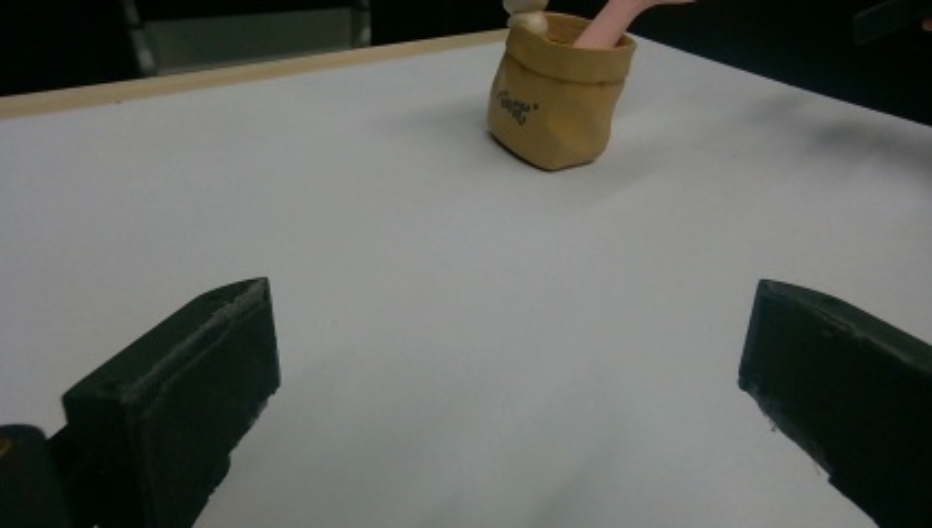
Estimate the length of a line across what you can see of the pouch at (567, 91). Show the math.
Real span ≈ 7.8 cm
Edges: (497, 71), (615, 106)
Span in pixels = √((615 − 497)² + (106 − 71)²) = 123 px
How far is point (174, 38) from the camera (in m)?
1.428
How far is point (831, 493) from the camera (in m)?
0.160
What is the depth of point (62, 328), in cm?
17.3
